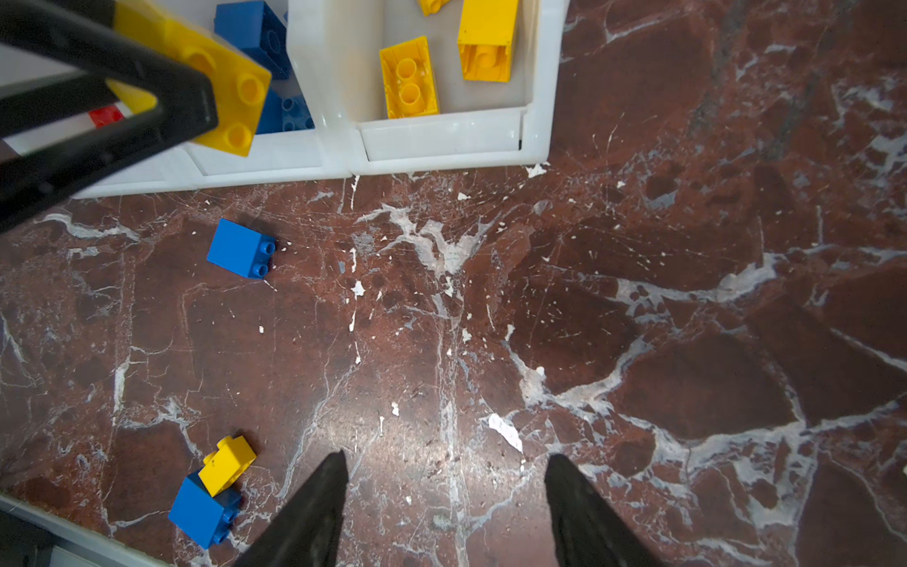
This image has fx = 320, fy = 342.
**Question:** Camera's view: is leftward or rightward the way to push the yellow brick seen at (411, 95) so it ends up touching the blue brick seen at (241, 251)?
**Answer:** leftward

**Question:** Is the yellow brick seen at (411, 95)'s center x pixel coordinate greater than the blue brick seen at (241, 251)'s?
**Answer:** yes

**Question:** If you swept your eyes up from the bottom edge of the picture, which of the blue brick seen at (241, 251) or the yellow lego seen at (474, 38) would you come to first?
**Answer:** the blue brick

